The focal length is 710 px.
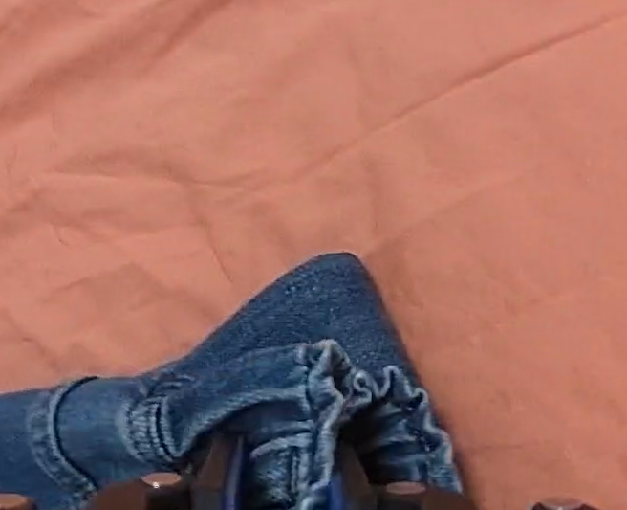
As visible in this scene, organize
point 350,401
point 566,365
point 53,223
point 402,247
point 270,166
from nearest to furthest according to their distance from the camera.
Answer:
1. point 350,401
2. point 566,365
3. point 402,247
4. point 270,166
5. point 53,223

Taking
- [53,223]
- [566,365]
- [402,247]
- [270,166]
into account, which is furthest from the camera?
[53,223]

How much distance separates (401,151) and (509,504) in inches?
4.20

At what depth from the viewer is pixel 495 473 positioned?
0.517ft

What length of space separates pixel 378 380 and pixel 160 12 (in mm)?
233

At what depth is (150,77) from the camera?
289mm

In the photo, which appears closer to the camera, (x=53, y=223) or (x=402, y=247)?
(x=402, y=247)

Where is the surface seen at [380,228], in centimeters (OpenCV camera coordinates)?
(1.9, -0.8, 20.2)

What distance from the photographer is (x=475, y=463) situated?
6.35 inches

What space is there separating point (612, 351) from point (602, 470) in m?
0.028

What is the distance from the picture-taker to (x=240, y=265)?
0.217 metres

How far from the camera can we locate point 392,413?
138mm

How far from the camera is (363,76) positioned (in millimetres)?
229

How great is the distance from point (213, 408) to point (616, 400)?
91mm

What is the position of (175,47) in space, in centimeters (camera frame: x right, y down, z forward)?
(-5.8, -8.9, 29.0)

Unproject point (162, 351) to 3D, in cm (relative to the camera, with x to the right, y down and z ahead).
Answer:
(-4.7, 3.0, 21.7)

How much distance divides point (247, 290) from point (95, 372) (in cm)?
6.3

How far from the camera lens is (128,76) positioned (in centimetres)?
29.9

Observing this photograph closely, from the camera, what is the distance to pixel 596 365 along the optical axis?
156 mm

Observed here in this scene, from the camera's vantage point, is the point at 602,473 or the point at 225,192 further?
the point at 225,192

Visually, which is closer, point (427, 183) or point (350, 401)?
point (350, 401)

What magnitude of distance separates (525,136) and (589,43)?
0.036m

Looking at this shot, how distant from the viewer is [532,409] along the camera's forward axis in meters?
0.160
